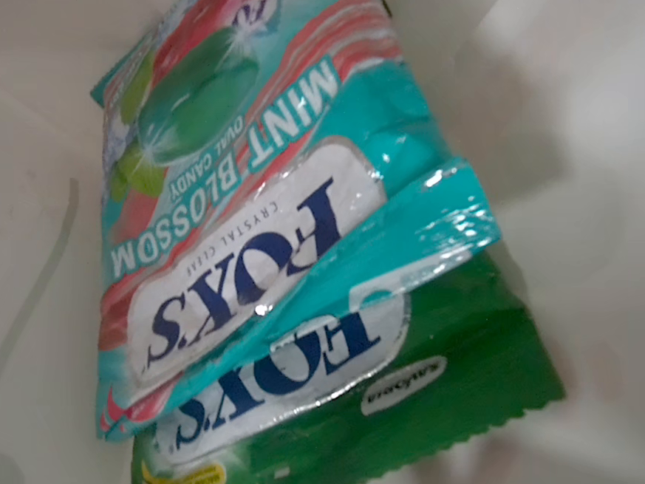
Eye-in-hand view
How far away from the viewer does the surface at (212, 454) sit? 15.3 cm
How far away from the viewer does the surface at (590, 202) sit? 13.9 cm
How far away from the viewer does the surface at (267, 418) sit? 14.5 cm
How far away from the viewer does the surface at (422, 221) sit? 11.6 cm
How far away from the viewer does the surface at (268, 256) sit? 13.5 cm
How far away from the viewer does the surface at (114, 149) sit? 19.1 cm
